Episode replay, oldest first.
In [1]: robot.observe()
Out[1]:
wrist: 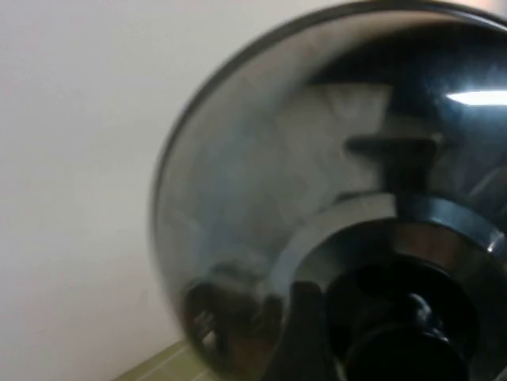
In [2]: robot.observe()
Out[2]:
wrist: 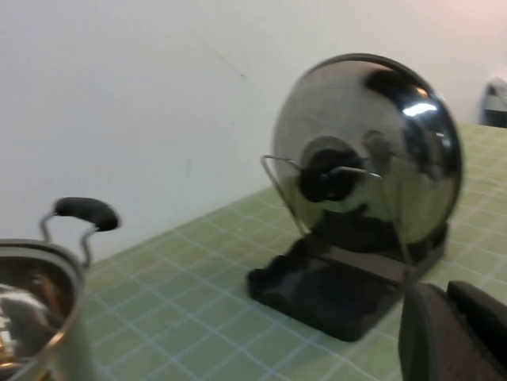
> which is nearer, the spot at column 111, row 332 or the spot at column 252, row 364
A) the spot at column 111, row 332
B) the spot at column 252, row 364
B
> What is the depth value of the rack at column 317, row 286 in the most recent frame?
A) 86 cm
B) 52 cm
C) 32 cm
B
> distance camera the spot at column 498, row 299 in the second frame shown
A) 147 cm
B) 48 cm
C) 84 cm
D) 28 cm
B
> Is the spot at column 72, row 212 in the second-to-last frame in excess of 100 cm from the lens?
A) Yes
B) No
B
